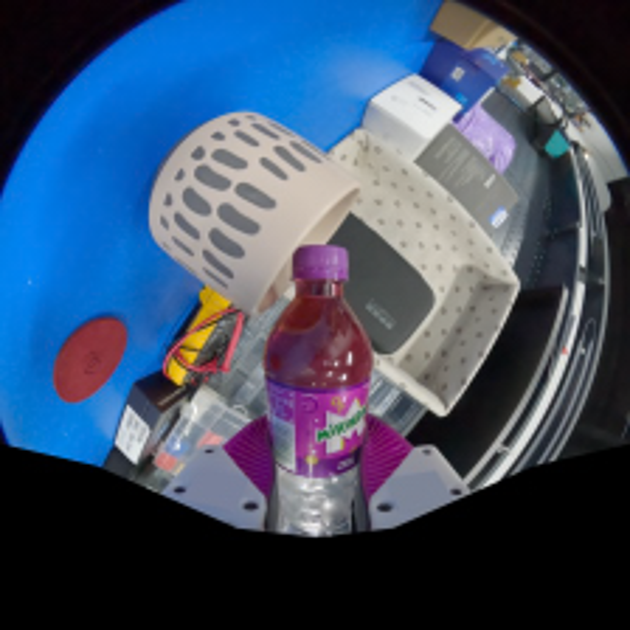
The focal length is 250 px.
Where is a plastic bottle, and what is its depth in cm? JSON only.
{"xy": [313, 367], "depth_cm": 9.7}
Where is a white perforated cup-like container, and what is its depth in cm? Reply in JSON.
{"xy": [248, 192], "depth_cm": 8.2}
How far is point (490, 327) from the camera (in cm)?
29.7
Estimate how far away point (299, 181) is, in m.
0.084
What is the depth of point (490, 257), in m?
0.296
